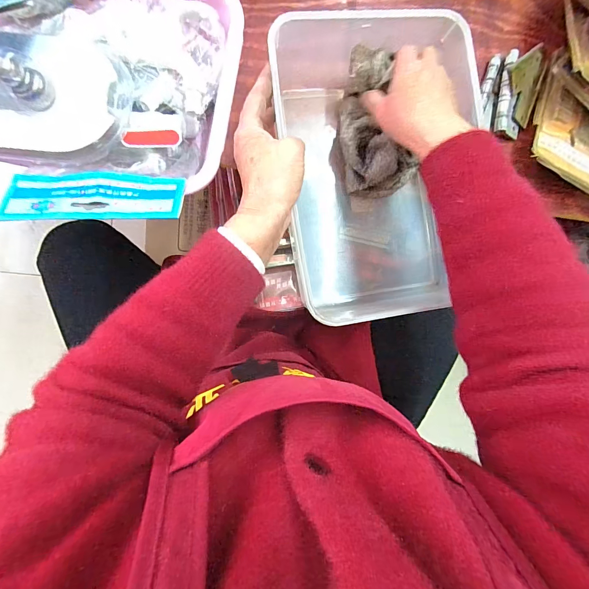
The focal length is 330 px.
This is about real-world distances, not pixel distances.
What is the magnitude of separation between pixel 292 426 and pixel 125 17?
0.41 metres

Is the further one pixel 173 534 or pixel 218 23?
pixel 218 23

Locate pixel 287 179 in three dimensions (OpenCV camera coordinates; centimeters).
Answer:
(-0.6, -9.8, 28.2)

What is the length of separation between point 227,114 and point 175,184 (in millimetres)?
102

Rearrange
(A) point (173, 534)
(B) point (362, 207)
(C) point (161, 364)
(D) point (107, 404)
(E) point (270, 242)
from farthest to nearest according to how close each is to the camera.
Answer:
(B) point (362, 207)
(E) point (270, 242)
(C) point (161, 364)
(D) point (107, 404)
(A) point (173, 534)

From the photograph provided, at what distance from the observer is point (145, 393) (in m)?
0.25

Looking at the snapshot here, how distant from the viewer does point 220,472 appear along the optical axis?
18.0 centimetres

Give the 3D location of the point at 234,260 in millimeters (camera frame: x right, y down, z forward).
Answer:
(-49, -28, 272)

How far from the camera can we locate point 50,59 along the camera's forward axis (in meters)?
0.30

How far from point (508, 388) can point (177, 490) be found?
0.22 m

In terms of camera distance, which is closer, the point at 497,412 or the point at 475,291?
the point at 497,412

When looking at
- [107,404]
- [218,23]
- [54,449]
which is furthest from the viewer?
[218,23]

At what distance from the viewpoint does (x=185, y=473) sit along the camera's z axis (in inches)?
6.93

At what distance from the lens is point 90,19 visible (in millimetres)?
320

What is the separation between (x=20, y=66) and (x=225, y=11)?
194 millimetres

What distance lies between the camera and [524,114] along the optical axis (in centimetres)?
45.1

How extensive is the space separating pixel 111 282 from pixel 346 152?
0.37 metres

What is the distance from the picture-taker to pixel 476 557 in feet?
0.47

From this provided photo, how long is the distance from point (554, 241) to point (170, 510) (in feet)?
1.03

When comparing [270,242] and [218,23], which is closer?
[270,242]

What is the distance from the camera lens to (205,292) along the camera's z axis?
0.27 metres

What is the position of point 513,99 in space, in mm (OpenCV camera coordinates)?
(291, -260, 439)

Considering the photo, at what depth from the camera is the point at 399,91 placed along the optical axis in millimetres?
321
